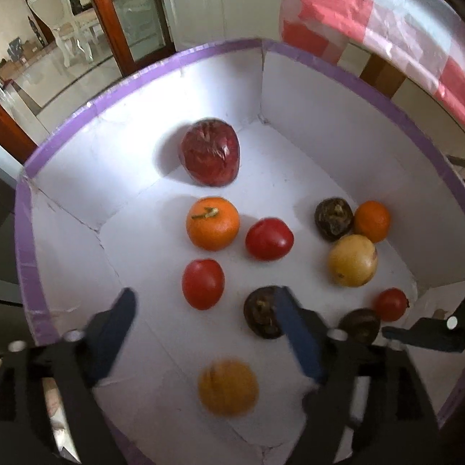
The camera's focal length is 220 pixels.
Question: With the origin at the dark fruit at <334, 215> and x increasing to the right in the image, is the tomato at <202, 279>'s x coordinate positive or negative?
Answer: negative

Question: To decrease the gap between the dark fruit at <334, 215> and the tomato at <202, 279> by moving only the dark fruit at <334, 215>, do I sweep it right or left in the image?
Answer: left

